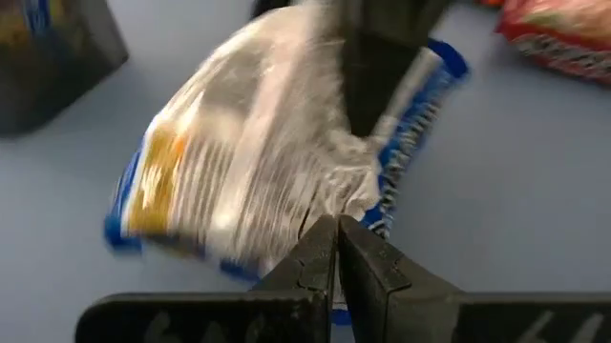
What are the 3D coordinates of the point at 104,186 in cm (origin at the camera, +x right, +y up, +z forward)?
(-11.7, -0.7, 17.6)

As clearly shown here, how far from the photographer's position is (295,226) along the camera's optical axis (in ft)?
0.340

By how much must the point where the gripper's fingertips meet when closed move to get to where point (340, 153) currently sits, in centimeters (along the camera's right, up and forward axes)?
(0.1, 2.6, 0.0)

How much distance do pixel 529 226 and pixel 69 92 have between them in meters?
0.307

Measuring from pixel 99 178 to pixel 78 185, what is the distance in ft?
0.039

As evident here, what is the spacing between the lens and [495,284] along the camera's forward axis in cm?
12.4

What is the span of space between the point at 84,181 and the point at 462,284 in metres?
0.206

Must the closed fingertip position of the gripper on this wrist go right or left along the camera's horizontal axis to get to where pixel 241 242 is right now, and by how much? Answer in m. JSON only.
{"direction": "left", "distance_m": 0.032}

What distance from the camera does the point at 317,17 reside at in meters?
0.115

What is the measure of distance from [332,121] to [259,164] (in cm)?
3.1

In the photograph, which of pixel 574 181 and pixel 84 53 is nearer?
pixel 574 181

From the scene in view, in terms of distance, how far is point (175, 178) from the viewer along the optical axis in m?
0.102

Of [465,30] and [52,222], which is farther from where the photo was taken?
[465,30]

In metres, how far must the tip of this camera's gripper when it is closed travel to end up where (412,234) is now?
0.050

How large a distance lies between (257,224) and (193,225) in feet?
0.067

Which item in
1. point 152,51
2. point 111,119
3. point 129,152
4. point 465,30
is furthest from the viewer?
point 152,51

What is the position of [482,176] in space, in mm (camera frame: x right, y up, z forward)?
(90, -1, 158)

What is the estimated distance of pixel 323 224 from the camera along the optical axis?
0.097m

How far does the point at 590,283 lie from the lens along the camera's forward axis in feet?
0.398

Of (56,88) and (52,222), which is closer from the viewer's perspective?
(52,222)

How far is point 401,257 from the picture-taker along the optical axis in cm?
7.3

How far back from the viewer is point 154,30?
0.996ft

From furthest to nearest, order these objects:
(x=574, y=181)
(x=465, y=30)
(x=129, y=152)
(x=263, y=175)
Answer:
(x=465, y=30) > (x=129, y=152) > (x=574, y=181) > (x=263, y=175)

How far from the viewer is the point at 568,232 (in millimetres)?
135

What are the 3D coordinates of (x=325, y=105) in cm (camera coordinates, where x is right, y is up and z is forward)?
(0.6, 2.5, 11.2)

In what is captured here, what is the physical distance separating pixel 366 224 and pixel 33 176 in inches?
8.04

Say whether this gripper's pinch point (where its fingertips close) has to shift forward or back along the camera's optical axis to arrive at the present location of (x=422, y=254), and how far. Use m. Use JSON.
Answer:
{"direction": "forward", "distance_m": 0.025}
